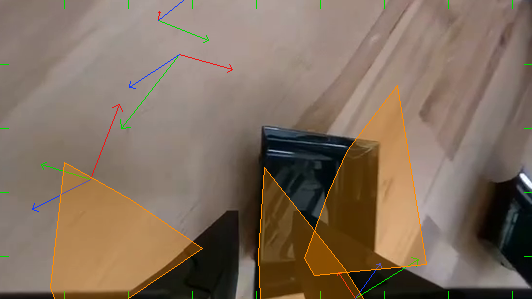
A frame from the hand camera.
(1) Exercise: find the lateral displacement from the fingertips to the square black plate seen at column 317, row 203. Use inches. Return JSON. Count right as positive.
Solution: {"right_in": 0.9}
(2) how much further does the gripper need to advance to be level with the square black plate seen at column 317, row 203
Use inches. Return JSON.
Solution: {"answer_in": 1.2}
